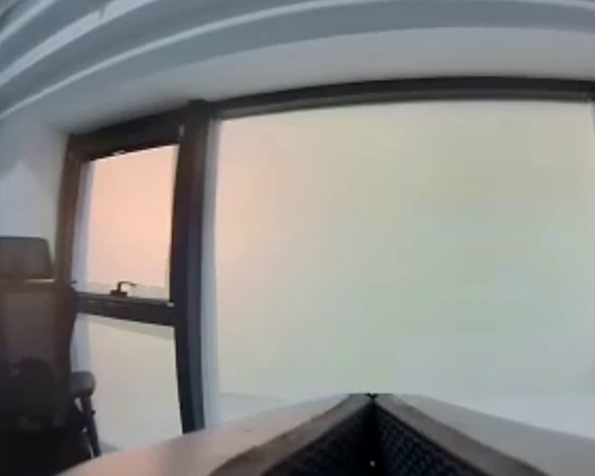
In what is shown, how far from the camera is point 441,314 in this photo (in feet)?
3.538

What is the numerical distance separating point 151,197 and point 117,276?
0.460 metres

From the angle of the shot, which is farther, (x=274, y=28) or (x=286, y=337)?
(x=286, y=337)

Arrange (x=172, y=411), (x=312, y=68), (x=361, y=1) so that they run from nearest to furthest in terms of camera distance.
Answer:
(x=361, y=1) → (x=312, y=68) → (x=172, y=411)

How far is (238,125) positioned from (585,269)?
1607 millimetres

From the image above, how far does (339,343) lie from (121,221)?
1.312 meters

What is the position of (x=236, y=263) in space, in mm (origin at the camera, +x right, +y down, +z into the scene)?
(-268, 110, 1412)

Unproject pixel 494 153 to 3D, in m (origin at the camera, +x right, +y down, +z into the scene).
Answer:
(0.743, -0.335, 1.053)

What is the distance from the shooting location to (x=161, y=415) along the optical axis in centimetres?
147.6

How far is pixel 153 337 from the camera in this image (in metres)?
1.519

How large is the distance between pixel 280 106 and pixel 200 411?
1.418 metres

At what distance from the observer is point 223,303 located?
1416 millimetres

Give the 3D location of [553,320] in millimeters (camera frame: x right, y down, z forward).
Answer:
(925, 314, 916)

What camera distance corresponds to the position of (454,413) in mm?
85

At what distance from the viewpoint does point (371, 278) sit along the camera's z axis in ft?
3.903

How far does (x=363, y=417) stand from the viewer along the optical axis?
96 millimetres

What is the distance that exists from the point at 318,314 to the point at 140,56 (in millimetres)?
1347

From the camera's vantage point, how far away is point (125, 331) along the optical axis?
62.80 inches

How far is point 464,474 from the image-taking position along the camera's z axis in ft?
0.187

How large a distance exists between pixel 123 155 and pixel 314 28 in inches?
50.87

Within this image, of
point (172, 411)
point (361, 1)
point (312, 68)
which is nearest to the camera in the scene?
point (361, 1)

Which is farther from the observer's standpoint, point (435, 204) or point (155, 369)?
point (155, 369)

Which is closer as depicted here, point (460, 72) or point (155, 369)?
point (460, 72)
